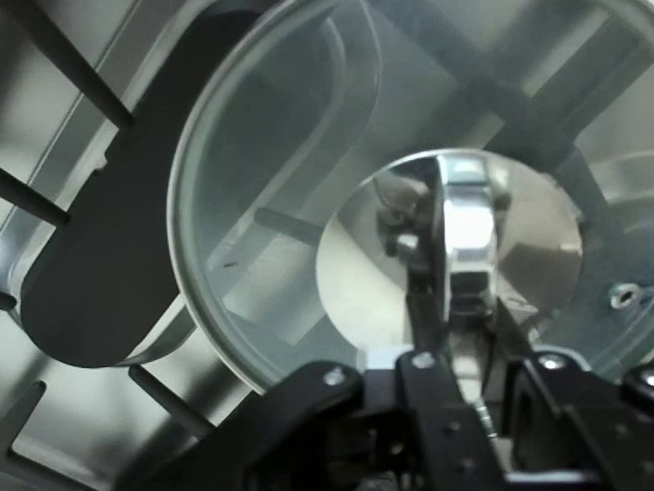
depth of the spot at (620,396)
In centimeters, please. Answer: The depth of the spot at (620,396) is 10.9 centimeters.
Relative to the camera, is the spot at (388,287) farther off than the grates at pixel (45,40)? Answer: No.
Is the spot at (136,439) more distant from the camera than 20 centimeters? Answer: Yes.
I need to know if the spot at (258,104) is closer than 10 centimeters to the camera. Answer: No.
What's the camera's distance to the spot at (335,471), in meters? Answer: Measured from the camera, the spot at (335,471) is 0.120 meters away.
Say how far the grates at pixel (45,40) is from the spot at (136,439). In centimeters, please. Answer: Going straight from the grates at pixel (45,40) to the spot at (136,439) covers 29.6 centimeters.
